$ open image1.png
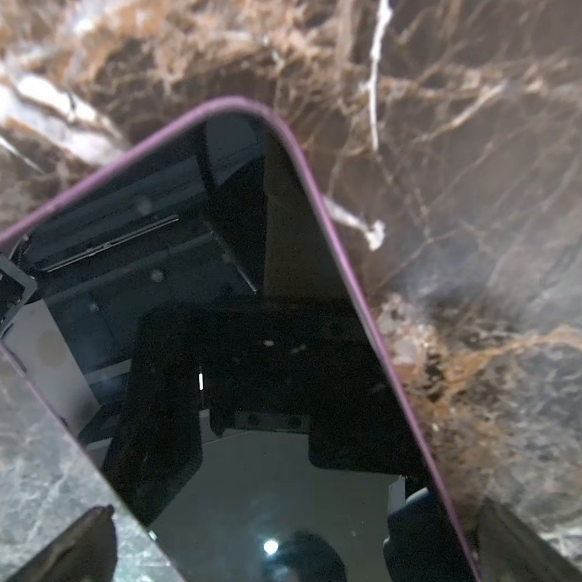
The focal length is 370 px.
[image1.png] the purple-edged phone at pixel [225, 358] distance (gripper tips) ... 0.045m.
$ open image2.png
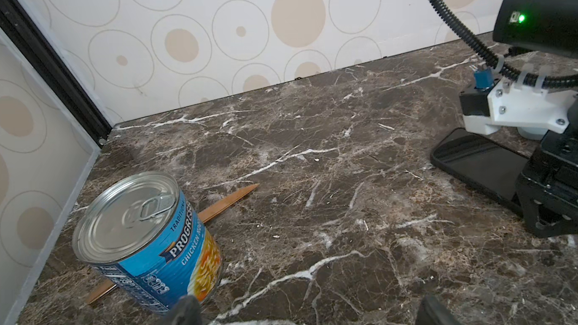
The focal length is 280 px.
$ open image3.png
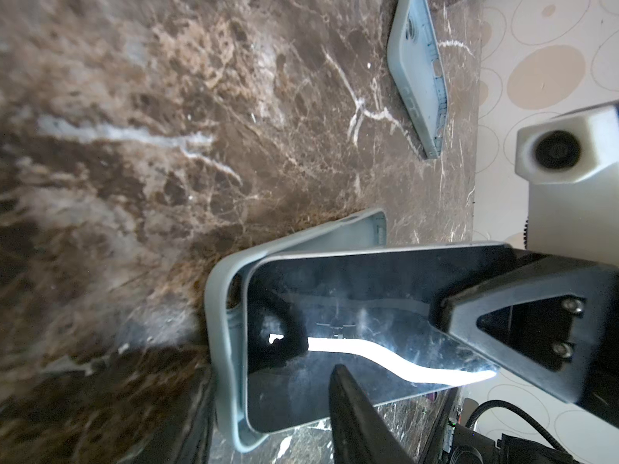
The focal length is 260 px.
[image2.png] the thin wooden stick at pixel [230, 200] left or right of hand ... Left.
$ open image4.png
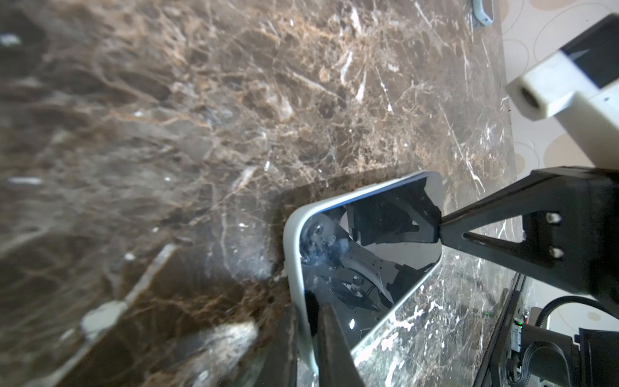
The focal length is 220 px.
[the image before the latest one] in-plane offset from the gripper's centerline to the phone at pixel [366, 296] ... 0.042m right, 0.014m up.
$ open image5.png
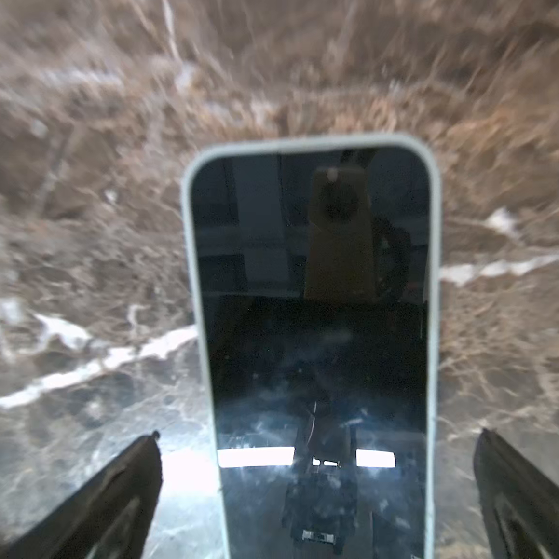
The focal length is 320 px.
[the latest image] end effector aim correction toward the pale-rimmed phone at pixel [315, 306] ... 0.001m right, 0.028m up.
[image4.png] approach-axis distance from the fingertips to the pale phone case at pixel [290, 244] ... 0.011m.
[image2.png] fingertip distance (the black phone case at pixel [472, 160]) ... 0.336m.
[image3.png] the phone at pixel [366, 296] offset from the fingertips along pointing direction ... 0.026m.
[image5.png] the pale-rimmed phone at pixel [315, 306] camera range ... 0.109m.
